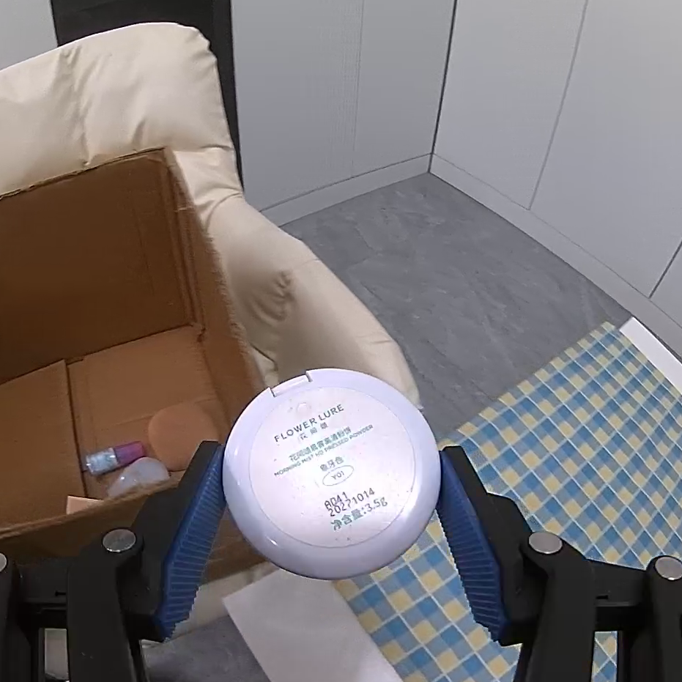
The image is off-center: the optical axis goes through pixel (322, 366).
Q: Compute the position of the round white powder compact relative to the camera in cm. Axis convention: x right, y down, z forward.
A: (0.1, 3.2, 10.6)
